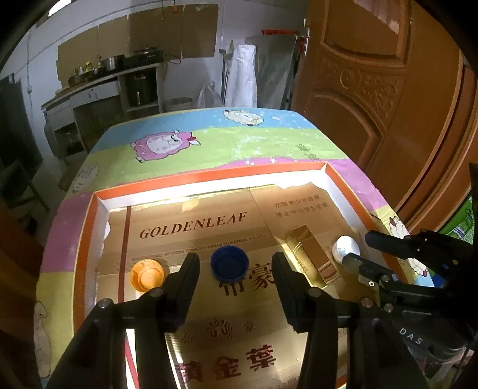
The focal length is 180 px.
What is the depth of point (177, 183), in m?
0.191
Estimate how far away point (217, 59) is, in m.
1.417
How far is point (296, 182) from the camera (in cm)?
23.3
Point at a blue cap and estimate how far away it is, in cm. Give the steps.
Position in the image: (229, 261)
Edges: (210, 264), (248, 264)
Apparent size = 248 - 210 = 38 px
Real size ≈ 3.0 cm
Distance from the camera = focal length * real size / apparent size = 180 * 3.0 / 38 = 14.2 cm
